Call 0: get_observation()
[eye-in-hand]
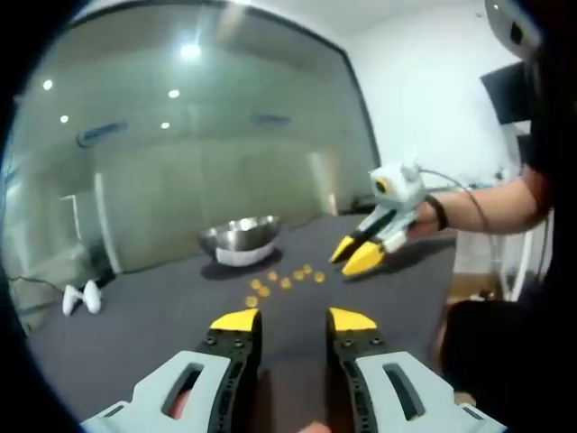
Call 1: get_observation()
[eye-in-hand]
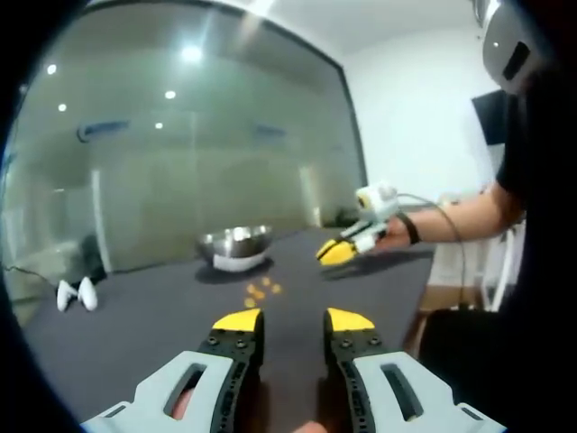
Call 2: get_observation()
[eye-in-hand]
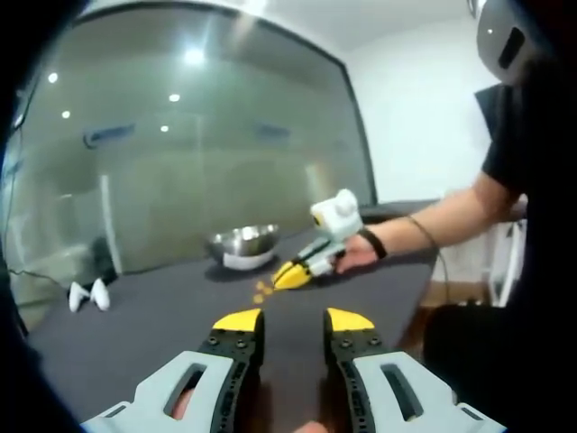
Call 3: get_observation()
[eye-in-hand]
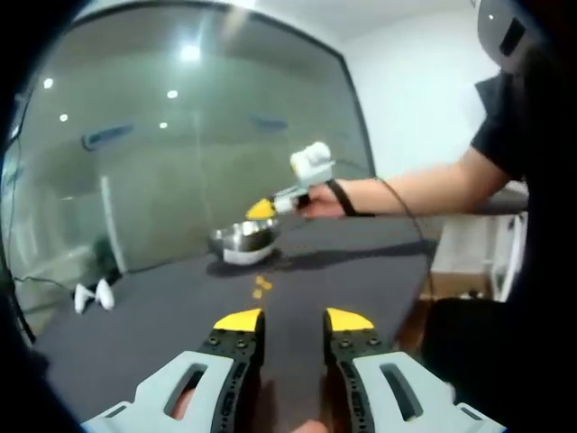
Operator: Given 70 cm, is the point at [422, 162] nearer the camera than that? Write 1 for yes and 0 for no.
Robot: 0
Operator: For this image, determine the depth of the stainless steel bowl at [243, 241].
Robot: 39.3 cm.
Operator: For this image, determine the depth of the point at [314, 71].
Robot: 111.8 cm.
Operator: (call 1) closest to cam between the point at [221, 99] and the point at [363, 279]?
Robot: The point at [363, 279].
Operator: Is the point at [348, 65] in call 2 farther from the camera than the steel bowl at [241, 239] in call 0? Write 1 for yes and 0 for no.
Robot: 1
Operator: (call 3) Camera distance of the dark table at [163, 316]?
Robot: 24.2 cm.
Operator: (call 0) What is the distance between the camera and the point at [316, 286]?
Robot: 26.8 cm.
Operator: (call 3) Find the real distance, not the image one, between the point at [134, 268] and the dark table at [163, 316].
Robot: 48.6 cm.
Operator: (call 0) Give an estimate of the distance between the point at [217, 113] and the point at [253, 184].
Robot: 36.7 cm.
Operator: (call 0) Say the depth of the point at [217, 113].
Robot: 68.9 cm.
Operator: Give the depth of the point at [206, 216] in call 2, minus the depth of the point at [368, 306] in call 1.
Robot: 50.3 cm.
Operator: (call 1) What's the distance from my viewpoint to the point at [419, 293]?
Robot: 22.6 cm.
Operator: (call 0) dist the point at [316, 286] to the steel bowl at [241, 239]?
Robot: 16.1 cm.
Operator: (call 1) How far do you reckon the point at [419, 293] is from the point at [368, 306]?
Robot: 8.8 cm.
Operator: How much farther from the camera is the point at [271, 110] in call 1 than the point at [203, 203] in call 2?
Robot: 21.1 cm.
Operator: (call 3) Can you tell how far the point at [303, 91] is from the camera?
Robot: 105.5 cm.
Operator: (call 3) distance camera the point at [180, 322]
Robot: 22.9 cm.
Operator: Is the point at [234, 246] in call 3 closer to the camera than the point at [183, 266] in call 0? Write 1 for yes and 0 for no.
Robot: 1
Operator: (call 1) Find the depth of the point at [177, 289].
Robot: 33.6 cm.
